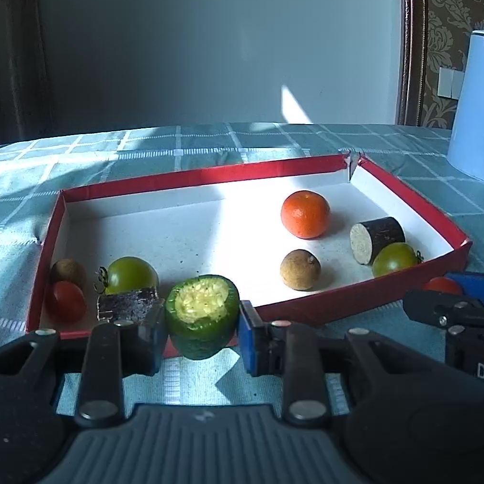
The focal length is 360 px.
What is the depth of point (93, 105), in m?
1.22
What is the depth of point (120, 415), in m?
0.06
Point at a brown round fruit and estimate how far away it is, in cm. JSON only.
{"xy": [300, 270], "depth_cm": 23.1}
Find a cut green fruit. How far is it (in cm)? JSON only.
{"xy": [201, 322], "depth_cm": 13.5}
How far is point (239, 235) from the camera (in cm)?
30.6
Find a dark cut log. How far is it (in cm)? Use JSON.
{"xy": [376, 240], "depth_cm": 24.6}
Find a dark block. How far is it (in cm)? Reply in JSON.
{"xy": [126, 306], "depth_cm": 18.7}
